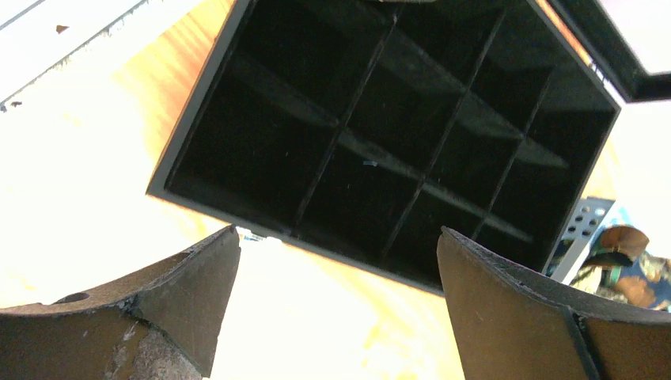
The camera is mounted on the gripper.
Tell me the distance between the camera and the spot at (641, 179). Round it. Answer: 0.49 m
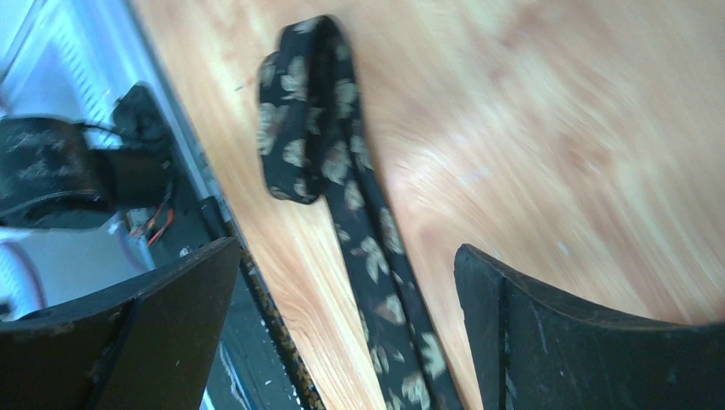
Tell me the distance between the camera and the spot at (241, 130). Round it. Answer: 0.34 m
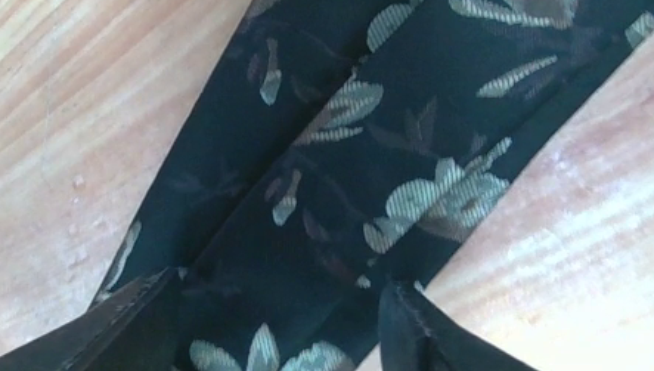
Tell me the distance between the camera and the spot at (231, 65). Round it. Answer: 0.14 m
